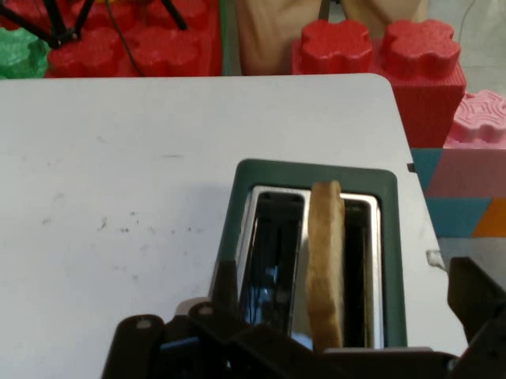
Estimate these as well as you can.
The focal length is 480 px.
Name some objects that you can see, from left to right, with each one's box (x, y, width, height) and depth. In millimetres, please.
- green plastic block: [0, 28, 50, 51]; 890 mm
- black tripod: [0, 0, 187, 48]; 837 mm
- red plastic block: [47, 28, 87, 49]; 847 mm
- green toaster: [210, 159, 196, 189]; 413 mm
- red plastic block: [292, 21, 174, 127]; 857 mm
- pink plastic block: [296, 21, 76, 52]; 883 mm
- bread slice: [306, 181, 39, 172]; 257 mm
- pink plastic block: [425, 149, 81, 49]; 1018 mm
- pink plastic block: [444, 90, 62, 59]; 963 mm

